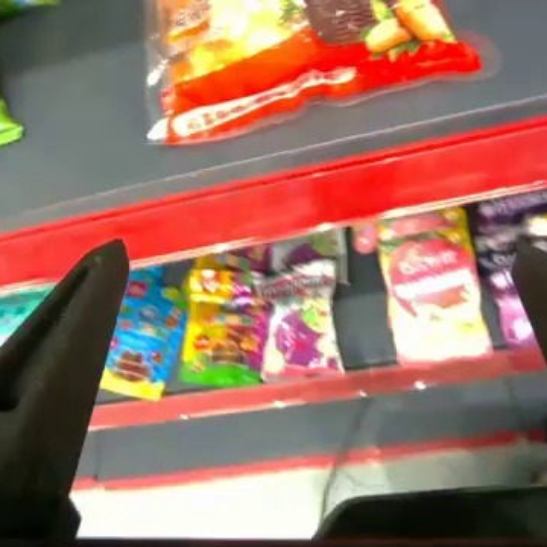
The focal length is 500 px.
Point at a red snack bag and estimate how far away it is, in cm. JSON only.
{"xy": [251, 55], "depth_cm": 26.7}
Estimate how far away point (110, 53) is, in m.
0.350
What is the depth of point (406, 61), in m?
0.266
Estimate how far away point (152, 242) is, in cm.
30.4
